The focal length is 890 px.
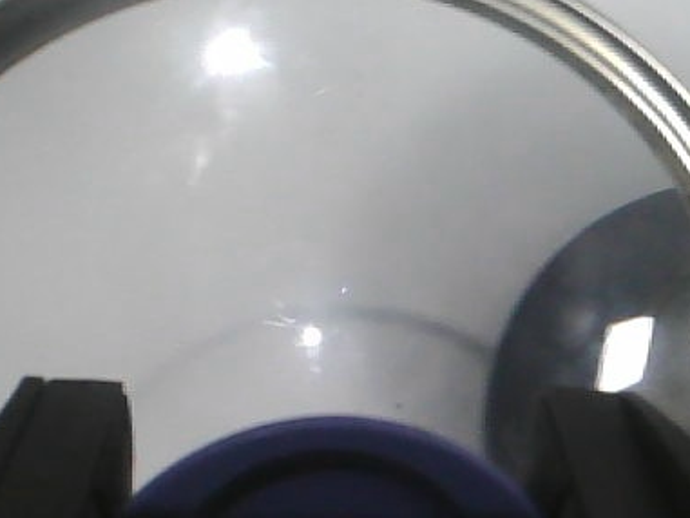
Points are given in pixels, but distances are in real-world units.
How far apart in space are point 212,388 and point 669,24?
19.0 cm

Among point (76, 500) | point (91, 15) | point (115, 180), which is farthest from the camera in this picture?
point (115, 180)

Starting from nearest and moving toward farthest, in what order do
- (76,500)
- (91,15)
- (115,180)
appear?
(76,500)
(91,15)
(115,180)

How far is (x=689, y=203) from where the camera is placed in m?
0.181

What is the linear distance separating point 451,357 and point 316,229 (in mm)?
63

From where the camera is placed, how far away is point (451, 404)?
297mm

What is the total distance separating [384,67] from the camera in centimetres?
27.7

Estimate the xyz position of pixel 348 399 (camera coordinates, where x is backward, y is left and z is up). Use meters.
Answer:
(-0.295, -0.001, -0.046)

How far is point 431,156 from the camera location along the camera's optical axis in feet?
0.939

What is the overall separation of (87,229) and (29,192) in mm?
21

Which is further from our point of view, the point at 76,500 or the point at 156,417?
the point at 156,417

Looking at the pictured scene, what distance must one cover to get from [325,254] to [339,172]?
0.027 metres

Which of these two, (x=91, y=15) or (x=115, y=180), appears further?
(x=115, y=180)

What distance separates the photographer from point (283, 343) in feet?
0.956

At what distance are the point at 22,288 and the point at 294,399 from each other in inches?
3.69

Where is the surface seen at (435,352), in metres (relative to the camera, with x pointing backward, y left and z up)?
(-0.297, -0.030, -0.031)

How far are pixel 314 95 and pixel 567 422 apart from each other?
19.0 centimetres

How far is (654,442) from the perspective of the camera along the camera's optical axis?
0.327 ft

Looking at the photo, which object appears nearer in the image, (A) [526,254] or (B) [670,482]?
(B) [670,482]

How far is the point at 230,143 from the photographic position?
0.926ft

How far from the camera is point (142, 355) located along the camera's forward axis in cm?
28.6

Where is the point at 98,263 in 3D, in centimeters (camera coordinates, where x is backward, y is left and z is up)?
(-28.1, 7.8, -0.1)

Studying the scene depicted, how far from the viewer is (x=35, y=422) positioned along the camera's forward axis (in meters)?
0.100
